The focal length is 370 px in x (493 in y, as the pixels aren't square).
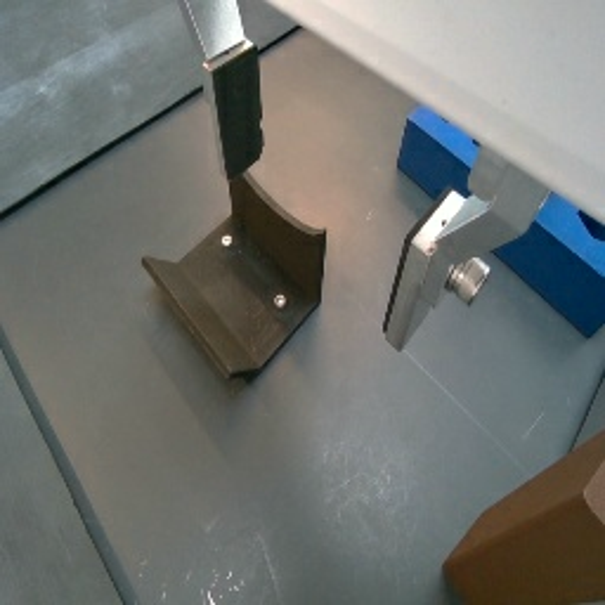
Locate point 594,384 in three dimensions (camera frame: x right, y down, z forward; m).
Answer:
(0.254, 0.052, 0.311)

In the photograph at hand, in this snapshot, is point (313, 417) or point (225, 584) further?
point (313, 417)

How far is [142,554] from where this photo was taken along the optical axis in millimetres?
255

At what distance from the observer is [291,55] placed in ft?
1.726

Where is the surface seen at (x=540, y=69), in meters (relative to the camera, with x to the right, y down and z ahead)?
(0.041, -0.029, 0.061)

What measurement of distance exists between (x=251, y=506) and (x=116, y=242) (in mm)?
244

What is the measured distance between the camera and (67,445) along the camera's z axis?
0.943 ft

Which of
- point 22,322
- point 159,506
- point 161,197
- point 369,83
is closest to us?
point 159,506

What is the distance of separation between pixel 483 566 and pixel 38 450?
0.305 meters

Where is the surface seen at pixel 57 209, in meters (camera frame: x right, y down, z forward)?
(-0.258, -0.076, 0.396)

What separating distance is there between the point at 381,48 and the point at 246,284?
27.5cm

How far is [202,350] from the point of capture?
0.324 m

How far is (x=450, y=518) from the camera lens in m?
0.266

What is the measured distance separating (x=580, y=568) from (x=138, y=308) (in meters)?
0.334

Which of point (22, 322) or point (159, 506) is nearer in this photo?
point (159, 506)

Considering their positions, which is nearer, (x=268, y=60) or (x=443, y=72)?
(x=443, y=72)

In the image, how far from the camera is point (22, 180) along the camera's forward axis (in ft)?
1.293

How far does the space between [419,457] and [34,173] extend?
44.4 centimetres

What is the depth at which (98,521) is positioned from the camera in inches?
10.39

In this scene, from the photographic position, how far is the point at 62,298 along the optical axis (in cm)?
34.6

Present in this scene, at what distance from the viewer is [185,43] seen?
0.475m

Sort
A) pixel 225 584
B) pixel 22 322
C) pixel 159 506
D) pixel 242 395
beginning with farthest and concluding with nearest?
1. pixel 22 322
2. pixel 242 395
3. pixel 159 506
4. pixel 225 584

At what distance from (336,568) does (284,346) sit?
13.7cm
